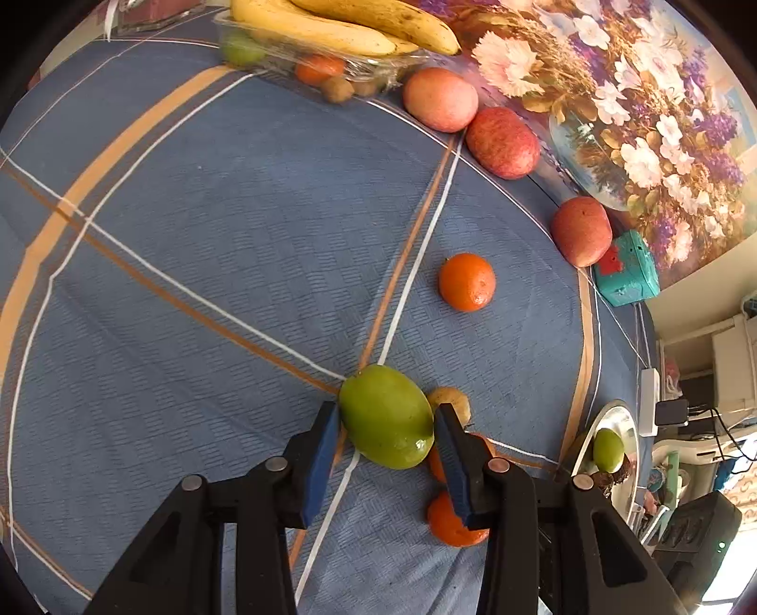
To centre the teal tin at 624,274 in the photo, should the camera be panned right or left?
right

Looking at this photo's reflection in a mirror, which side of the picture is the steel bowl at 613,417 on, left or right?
left

